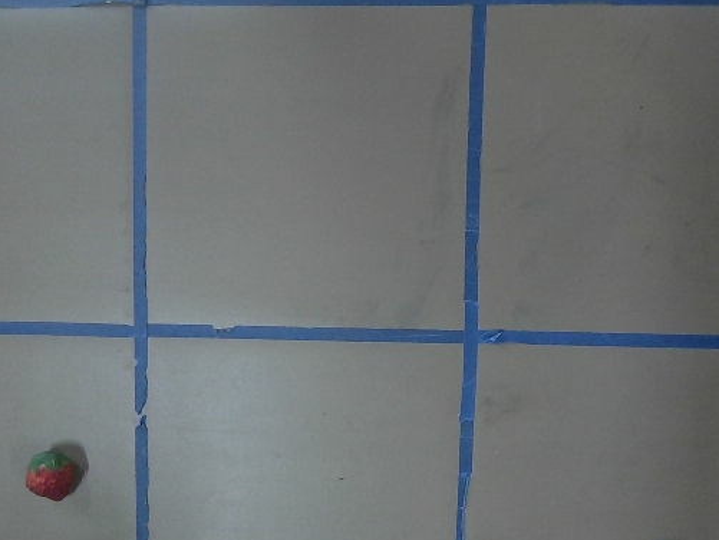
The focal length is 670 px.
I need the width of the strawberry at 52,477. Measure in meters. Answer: 0.035 m.
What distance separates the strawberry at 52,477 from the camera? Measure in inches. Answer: 18.8 in.
